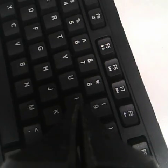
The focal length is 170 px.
Is the keyboard at column 35, row 49 on the left or right of the gripper as seen in the photo?
Left
how far is the keyboard at column 35, row 49 in front of gripper along the direction its pointing
Give it in centimetres.
Roughly 5.1 cm
